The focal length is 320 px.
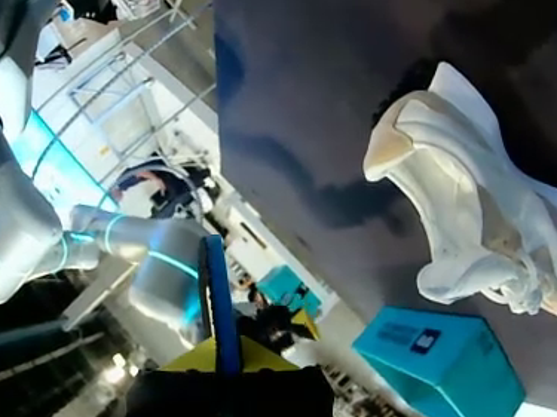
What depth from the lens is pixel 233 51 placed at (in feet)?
1.50

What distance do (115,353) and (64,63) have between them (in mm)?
6456

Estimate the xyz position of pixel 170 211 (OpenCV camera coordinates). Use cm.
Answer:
(-137.4, 3.4, 383.4)

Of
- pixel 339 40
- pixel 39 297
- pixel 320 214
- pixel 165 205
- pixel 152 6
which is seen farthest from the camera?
pixel 39 297

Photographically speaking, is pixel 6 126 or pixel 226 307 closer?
pixel 226 307

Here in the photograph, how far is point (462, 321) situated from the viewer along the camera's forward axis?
0.47m

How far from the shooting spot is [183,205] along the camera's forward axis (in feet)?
12.85

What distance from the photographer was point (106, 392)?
16.583ft

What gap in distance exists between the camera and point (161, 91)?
9.714 ft

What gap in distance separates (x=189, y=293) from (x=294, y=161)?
0.31 m

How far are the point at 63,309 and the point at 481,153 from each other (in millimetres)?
7408

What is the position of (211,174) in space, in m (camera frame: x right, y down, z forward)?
(-0.831, -0.431, 3.860)

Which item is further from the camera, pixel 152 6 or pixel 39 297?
pixel 39 297

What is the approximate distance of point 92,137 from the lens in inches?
116.29

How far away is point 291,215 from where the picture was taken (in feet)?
2.76

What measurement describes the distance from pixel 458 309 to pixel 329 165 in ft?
1.16

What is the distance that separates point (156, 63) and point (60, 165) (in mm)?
1853

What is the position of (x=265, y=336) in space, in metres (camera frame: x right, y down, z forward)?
(-0.012, 0.148, 0.345)

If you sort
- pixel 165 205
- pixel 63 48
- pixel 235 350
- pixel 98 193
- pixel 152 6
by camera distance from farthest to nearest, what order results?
pixel 165 205
pixel 63 48
pixel 152 6
pixel 98 193
pixel 235 350

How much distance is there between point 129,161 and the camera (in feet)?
11.85

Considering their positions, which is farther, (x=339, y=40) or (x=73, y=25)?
(x=73, y=25)

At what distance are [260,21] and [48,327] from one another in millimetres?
6354

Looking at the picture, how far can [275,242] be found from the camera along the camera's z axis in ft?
5.27
